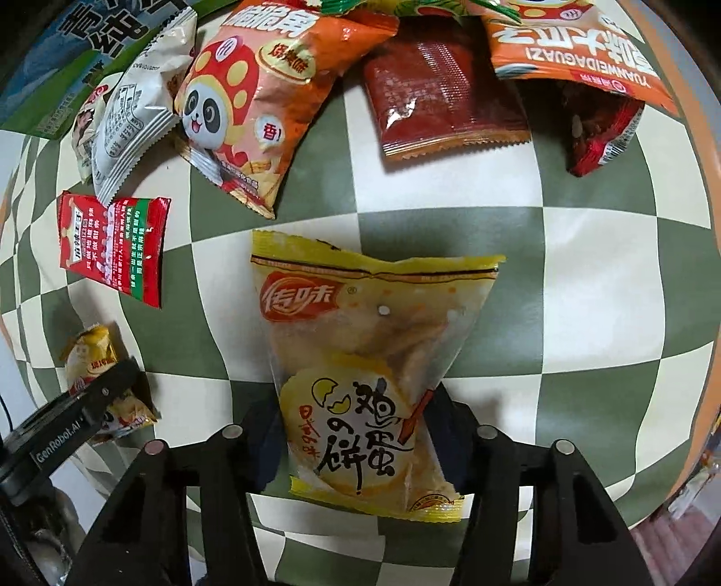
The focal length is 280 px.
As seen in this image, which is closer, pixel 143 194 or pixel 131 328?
pixel 143 194

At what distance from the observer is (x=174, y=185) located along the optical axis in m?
0.102

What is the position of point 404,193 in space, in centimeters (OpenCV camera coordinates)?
(1.6, -3.8, 8.8)

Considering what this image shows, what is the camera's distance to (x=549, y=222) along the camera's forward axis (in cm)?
8.1

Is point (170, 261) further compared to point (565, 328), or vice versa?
point (170, 261)

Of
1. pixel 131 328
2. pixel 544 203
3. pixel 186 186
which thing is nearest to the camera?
pixel 544 203

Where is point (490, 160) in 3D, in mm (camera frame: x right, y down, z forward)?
(46, -51, 80)

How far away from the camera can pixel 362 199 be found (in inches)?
3.53

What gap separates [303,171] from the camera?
0.090m

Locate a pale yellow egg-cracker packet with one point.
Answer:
[360, 360]

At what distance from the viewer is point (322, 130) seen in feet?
0.283

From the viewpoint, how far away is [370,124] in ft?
0.274

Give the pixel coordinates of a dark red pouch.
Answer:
(441, 94)

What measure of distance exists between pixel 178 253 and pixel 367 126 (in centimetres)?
9.9

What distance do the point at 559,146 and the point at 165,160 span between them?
17.6 cm

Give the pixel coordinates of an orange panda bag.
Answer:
[266, 94]

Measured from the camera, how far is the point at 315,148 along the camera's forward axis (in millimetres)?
88

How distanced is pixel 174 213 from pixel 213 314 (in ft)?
0.173

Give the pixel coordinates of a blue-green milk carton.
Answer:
(81, 54)

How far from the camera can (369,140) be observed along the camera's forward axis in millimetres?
85

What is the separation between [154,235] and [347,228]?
98mm
